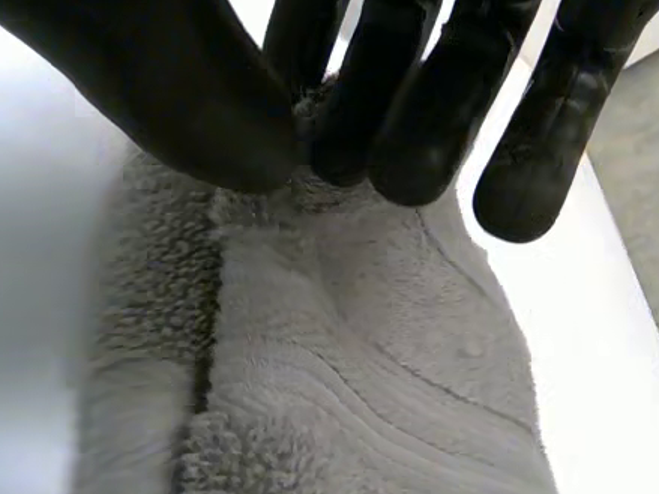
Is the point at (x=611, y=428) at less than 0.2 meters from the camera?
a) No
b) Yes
a
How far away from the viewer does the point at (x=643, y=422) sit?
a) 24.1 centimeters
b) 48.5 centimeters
b
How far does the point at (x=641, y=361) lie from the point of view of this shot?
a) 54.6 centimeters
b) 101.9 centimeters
a
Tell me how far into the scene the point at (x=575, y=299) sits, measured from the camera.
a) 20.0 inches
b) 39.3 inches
a
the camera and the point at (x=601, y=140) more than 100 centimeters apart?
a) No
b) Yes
a
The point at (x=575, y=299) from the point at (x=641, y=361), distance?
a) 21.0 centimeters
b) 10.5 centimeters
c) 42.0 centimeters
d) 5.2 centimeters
b
